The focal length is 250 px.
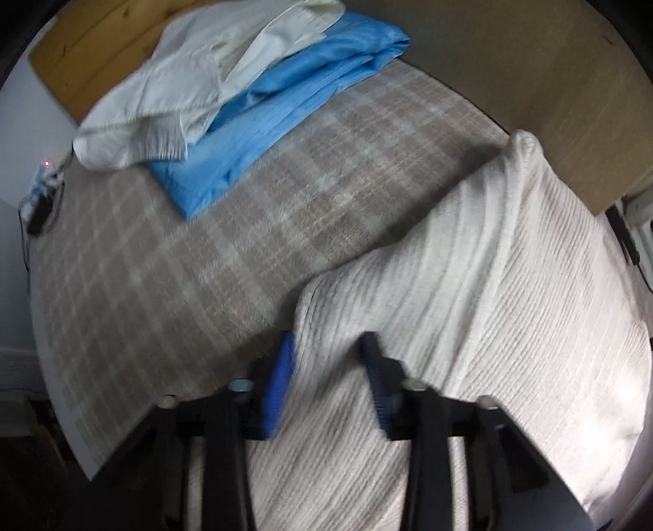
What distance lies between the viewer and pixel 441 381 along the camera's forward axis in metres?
0.099

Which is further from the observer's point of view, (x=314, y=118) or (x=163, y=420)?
(x=314, y=118)

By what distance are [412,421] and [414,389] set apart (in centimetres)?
1.1

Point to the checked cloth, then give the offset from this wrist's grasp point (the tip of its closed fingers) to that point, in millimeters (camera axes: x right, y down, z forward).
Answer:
(204,262), offset (-73, -43, 8)

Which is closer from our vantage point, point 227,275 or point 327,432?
point 327,432

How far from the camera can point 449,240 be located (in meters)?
0.107

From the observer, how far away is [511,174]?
0.109 m

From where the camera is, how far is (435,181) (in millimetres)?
133

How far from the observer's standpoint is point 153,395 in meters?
0.123

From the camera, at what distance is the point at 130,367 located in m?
0.129

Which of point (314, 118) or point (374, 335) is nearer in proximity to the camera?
point (374, 335)

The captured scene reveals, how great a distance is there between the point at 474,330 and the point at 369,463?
0.084 meters

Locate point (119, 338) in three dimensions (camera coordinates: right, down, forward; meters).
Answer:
(-0.152, 0.048, 0.134)

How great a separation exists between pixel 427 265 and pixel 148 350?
174 millimetres

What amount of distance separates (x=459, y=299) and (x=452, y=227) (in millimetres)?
35

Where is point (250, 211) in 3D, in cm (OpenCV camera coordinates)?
(-4.4, -3.7, 14.0)

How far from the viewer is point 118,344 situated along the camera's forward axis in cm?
13.3

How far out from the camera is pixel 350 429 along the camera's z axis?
10.0cm
